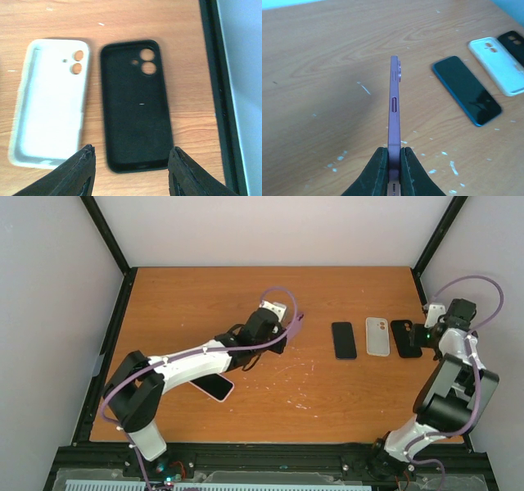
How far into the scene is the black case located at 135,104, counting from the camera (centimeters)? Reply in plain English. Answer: The black case located at 135,104 is at a depth of 19 cm.
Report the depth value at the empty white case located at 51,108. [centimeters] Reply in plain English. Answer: From the lens, the empty white case located at 51,108 is about 19 cm away.
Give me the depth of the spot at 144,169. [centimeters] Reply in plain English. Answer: Seen from the camera, the spot at 144,169 lies at a depth of 18 cm.
